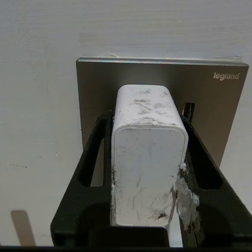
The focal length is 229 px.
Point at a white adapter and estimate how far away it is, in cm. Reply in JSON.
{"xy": [148, 164], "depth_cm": 9.7}
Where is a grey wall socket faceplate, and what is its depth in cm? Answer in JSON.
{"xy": [219, 105], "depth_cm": 12.9}
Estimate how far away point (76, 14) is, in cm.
11.6
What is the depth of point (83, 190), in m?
0.077
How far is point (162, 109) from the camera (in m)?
0.100
